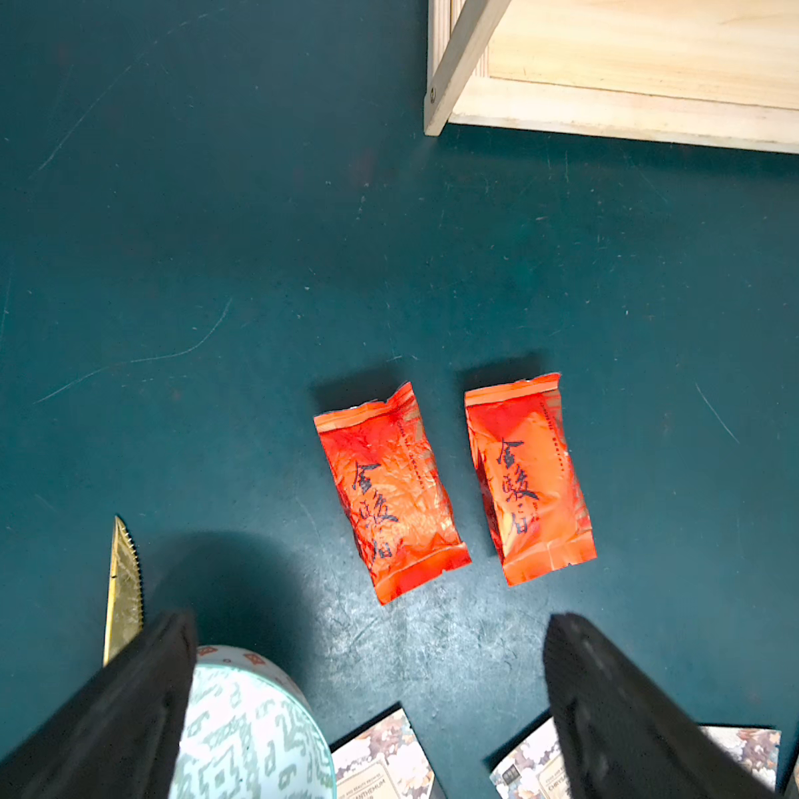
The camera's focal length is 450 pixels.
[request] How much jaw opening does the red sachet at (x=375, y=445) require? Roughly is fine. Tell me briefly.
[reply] Roughly 0.05 meters.
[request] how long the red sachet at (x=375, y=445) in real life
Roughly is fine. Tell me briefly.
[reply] I make the red sachet at (x=375, y=445) about 0.09 meters.
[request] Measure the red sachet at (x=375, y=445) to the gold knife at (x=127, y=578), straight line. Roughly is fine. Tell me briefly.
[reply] Roughly 0.15 meters.
